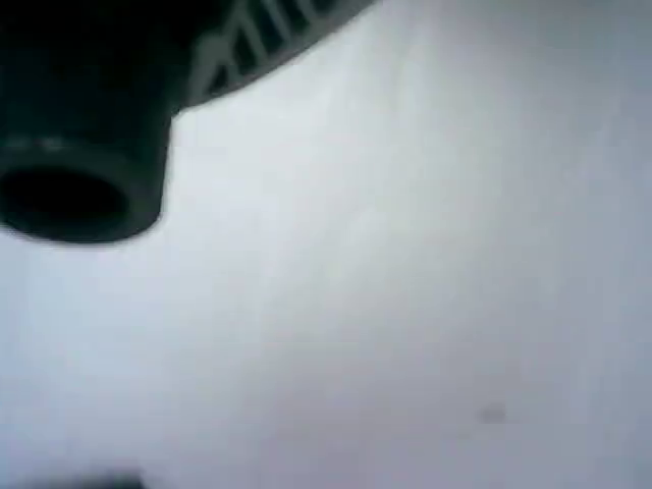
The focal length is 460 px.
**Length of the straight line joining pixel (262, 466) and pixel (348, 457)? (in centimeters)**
~4.7 centimeters.

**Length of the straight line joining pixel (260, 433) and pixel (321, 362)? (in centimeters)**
~5.0 centimeters.

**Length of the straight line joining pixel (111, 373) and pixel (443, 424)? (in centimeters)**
~18.3 centimeters.

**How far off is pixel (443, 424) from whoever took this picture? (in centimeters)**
~26.3 centimeters.

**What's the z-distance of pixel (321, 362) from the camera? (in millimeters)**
~259 millimeters.

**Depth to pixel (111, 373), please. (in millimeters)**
~244 millimeters.

